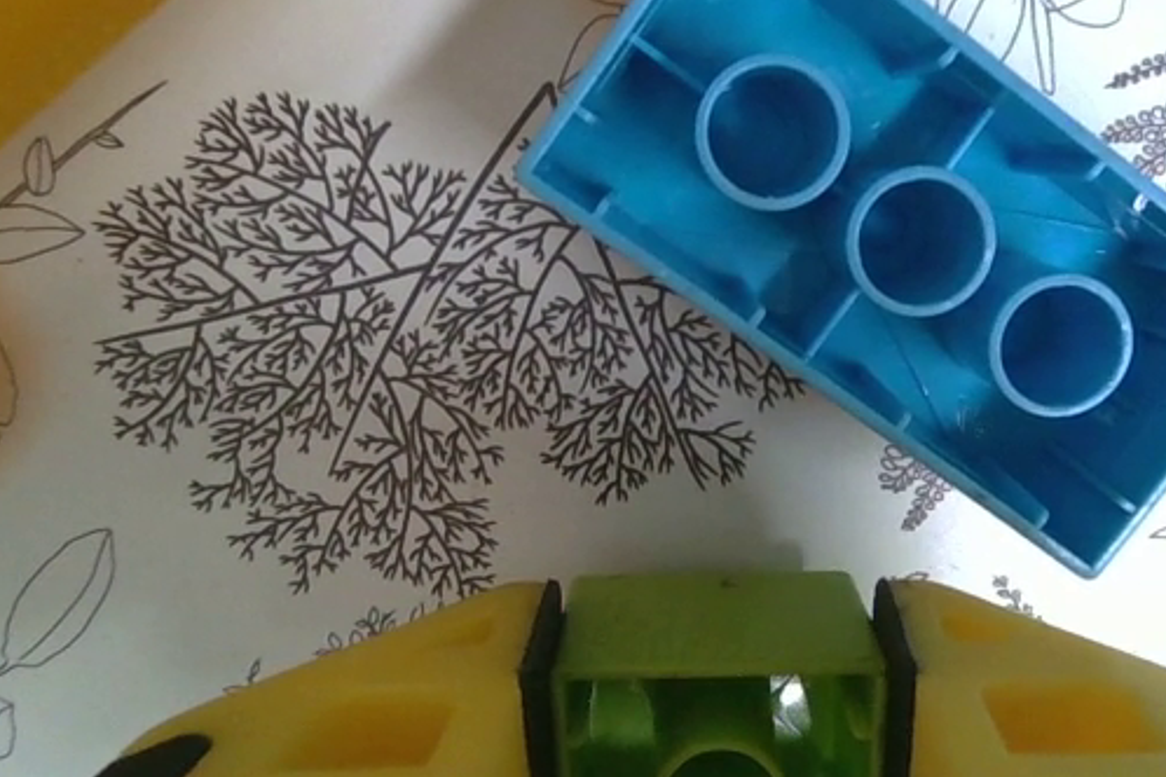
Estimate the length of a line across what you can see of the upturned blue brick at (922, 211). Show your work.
Actual size ~ 3.1 cm
Edge pixels: (797, 371), (1024, 82)
Size in the image = sqrt((1024 - 797)**2 + (371 - 82)**2) = 367 px
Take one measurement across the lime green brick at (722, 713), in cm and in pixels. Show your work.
Actual size ~ 3.0 cm
Edge pixels: (553, 713), (879, 713)
Size in the image = 879 - 553 = 326 px
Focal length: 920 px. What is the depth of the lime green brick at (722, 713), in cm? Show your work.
Distance from the camera = focal length * actual size / size in the image = 920 * 3.0 / 326 = 8.5 cm
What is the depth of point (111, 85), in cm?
9.6
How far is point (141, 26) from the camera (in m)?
0.095
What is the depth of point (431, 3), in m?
0.095
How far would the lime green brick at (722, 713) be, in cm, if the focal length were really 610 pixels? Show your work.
Distance from the camera = focal length * actual size / size in the image = 610 * 3.0 / 326 = 5.6 cm
